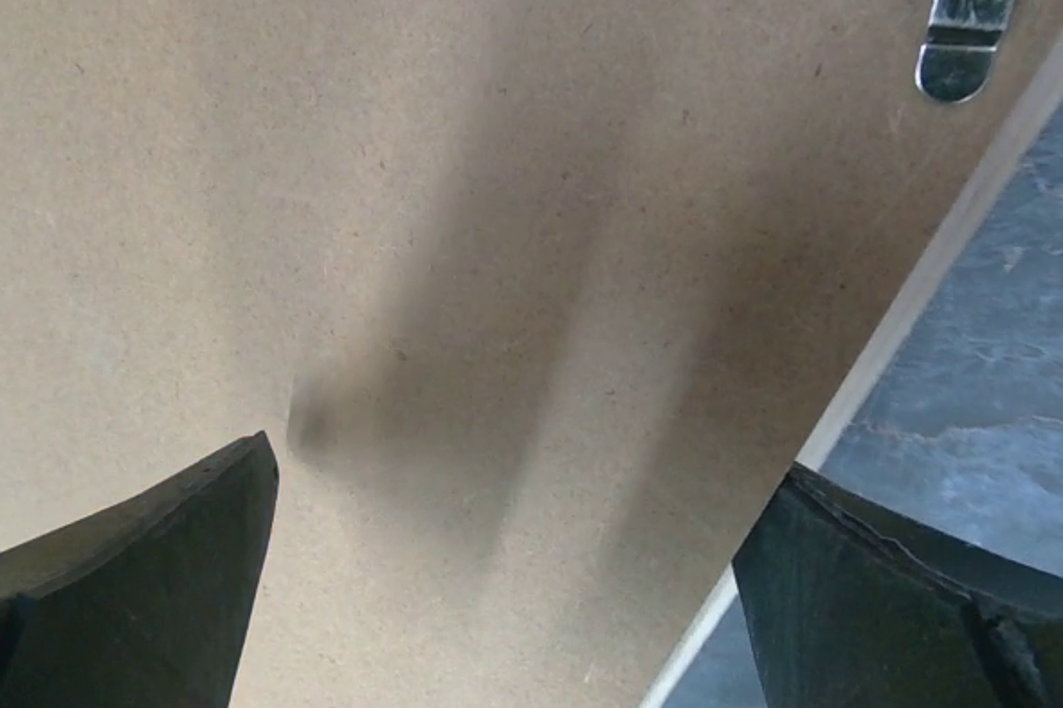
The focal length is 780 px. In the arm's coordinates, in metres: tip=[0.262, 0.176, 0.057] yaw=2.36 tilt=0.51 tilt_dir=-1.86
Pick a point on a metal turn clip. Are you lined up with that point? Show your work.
Metal turn clip: pixel (953, 81)
Going straight down, the gripper lands at: (493, 452)
Gap right in the image ≈ 0.062 m
Gap up in the image ≈ 0.069 m
Image right, in the arm's axes = (cos(yaw), sin(yaw)) = (cos(2.36), sin(2.36)) = (-0.710, 0.704)
Image up, in the arm's axes = (-sin(yaw), cos(yaw)) = (-0.704, -0.710)
Move = gap right × image right + gap up × image up = 0.062 × (-0.710, 0.704) + 0.069 × (-0.704, -0.710) = (-0.093, -0.005) m
New position = tip + move = (0.262, 0.176) + (-0.093, -0.005) = (0.169, 0.171) m
Length of the move = √((-0.093)² + (-0.005)²) = 0.093 m
Lined up (within 0.02 m)? 0.093 ≥ 0.02, so no
